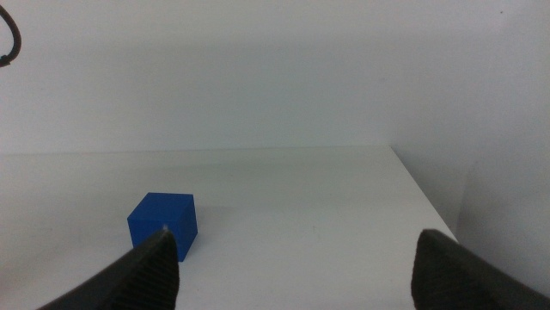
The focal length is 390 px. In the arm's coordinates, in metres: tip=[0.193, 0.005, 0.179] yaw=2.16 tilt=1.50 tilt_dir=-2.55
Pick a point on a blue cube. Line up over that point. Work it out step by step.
Blue cube: at (164, 221)
Going straight down, the gripper lands: below the image
Gap right in the image ≈ -0.115 m
Gap up in the image ≈ 0.222 m
Image right, in the arm's axes = (cos(yaw), sin(yaw)) = (cos(2.16), sin(2.16)) = (-0.556, 0.831)
Image up, in the arm's axes = (-sin(yaw), cos(yaw)) = (-0.831, -0.556)
Move = gap right · image right + gap up · image up = -0.115 · (-0.556, 0.831) + 0.222 · (-0.831, -0.556) = (-0.121, -0.219) m
New position = tip + move = (0.193, 0.005) + (-0.121, -0.219) = (0.072, -0.214) m
Length of the move = √((-0.121)² + (-0.219)²) = 0.250 m
Lined up already (within 0.02 m)? 0.250 ≥ 0.02, so no
